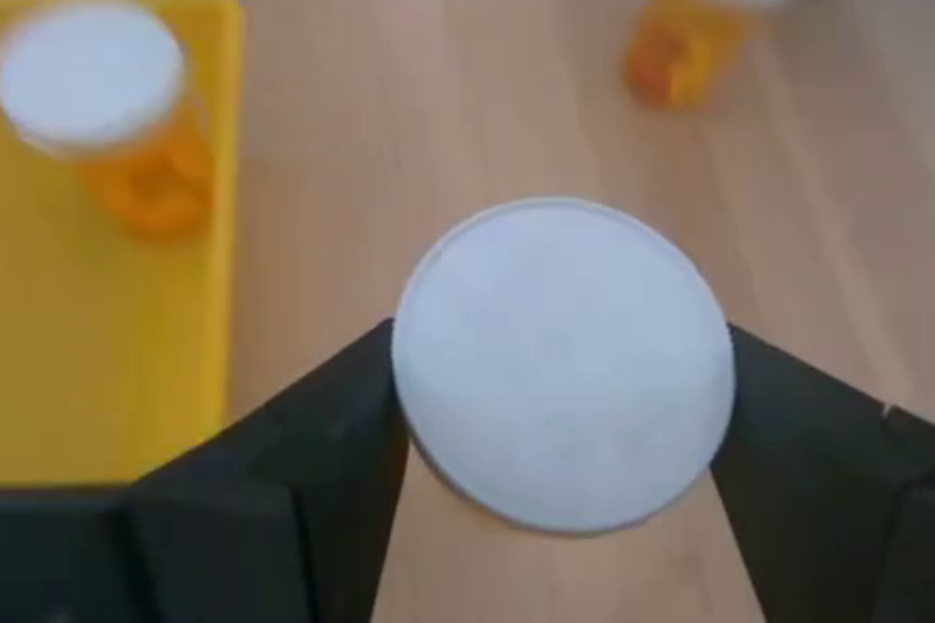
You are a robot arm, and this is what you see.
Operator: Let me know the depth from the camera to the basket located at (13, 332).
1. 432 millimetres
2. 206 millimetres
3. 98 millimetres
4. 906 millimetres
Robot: 2. 206 millimetres
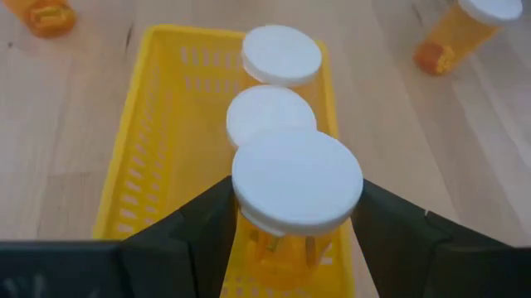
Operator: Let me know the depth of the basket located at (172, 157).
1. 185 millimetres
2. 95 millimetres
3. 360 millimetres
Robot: 1. 185 millimetres
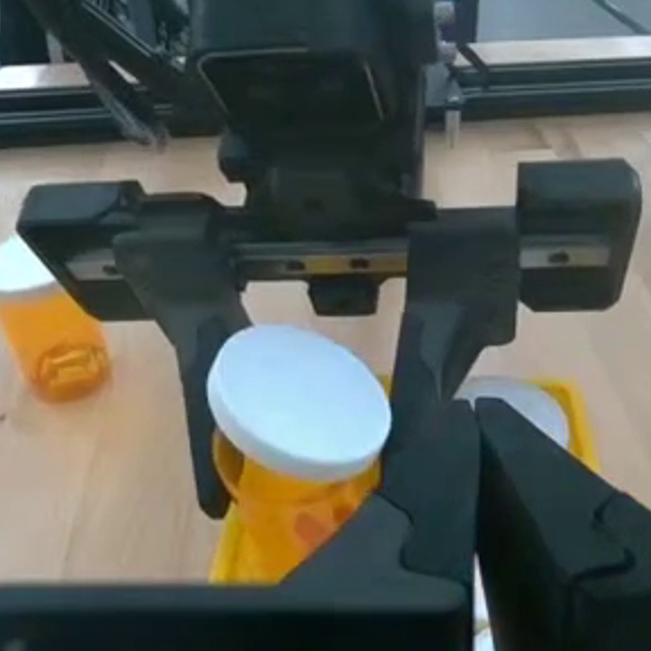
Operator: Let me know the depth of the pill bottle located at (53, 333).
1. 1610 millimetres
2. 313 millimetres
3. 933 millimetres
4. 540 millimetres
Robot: 2. 313 millimetres
